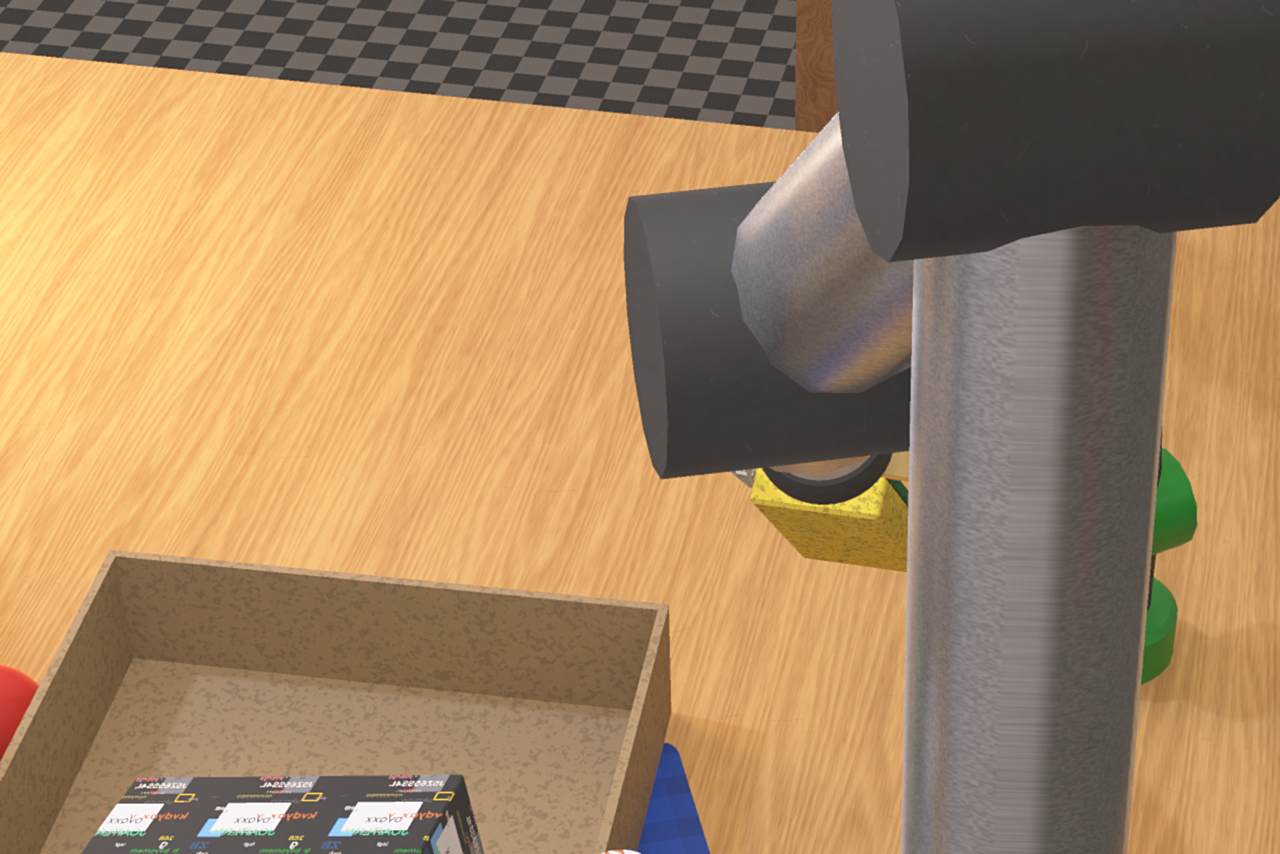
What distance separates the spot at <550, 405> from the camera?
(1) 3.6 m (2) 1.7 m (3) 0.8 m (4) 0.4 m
(2) 1.7 m
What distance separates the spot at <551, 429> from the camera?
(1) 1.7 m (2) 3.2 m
(1) 1.7 m
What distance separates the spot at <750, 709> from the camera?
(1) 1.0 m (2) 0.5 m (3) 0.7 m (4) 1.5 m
(4) 1.5 m
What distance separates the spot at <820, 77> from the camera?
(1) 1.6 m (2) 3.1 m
(2) 3.1 m
